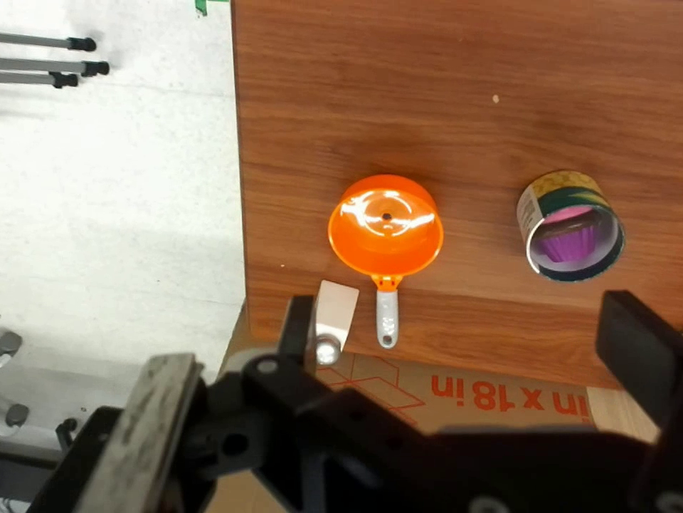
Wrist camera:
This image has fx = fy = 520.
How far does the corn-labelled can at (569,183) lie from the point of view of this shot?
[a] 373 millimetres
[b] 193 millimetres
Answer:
a
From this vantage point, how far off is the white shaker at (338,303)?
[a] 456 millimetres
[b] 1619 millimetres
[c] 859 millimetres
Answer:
a
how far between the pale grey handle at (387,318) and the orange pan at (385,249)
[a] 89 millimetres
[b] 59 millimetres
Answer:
b
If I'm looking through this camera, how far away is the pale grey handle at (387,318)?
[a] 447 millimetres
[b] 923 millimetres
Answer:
a
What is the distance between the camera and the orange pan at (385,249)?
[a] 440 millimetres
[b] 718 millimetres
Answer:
a
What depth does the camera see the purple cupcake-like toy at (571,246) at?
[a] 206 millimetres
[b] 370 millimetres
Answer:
b
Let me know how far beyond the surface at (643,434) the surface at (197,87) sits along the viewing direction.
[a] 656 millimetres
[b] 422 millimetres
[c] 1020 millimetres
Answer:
a
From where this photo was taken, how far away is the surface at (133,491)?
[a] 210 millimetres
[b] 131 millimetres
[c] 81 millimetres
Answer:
c
